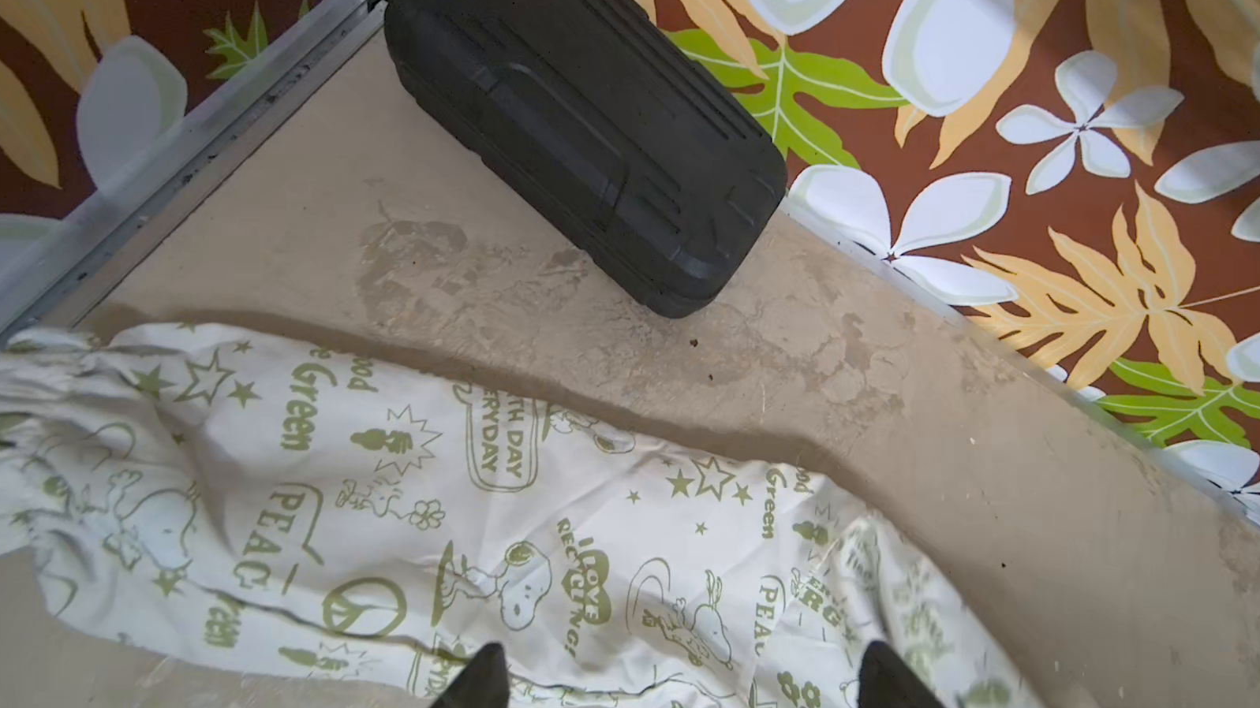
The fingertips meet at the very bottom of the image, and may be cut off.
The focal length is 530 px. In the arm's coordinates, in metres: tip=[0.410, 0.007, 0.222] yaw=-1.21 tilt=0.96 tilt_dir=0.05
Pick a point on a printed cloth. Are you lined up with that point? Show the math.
Printed cloth: pixel (271, 504)
Going straight down, the gripper lands at: (528, 647)
Gap right in the image ≈ -0.114 m
Gap up in the image ≈ 0.053 m
Image right, in the arm's axes = (cos(yaw), sin(yaw)) = (cos(-1.21), sin(-1.21)) = (0.353, -0.936)
Image up, in the arm's axes = (-sin(yaw), cos(yaw)) = (0.936, 0.353)
Move = gap right × image right + gap up × image up = -0.114 × (0.353, -0.936) + 0.053 × (0.936, 0.353) = (0.009, 0.125) m
New position = tip + move = (0.410, 0.007) + (0.009, 0.125) = (0.419, 0.132) m
Distance to move = √(0.009² + 0.125²) = 0.125 m
Lined up (within 0.02 m)? 0.125 ≥ 0.02, so no
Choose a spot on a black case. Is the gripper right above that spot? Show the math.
Black case: pixel (528, 54)
Going straight down, the gripper lands at: (528, 647)
Gap right in the image ≈ -0.043 m
Gap up in the image ≈ 0.291 m
Image right, in the arm's axes = (cos(yaw), sin(yaw)) = (cos(-1.21), sin(-1.21)) = (0.353, -0.936)
Image up, in the arm's axes = (-sin(yaw), cos(yaw)) = (0.936, 0.353)
Move = gap right × image right + gap up × image up = -0.043 × (0.353, -0.936) + 0.291 × (0.936, 0.353) = (0.257, 0.143) m
New position = tip + move = (0.410, 0.007) + (0.257, 0.143) = (0.667, 0.150) m
Distance to move = √(0.257² + 0.143²) = 0.294 m
Lined up (within 0.02 m)? 0.294 ≥ 0.02, so no
